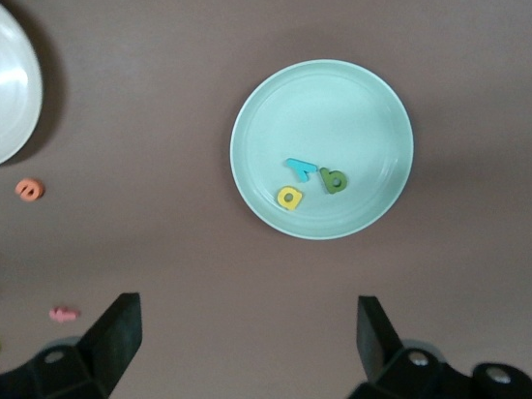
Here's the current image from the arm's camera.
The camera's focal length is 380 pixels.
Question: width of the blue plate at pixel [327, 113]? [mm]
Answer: 197 millimetres

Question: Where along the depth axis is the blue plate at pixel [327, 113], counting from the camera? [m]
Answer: It's about 0.416 metres away.

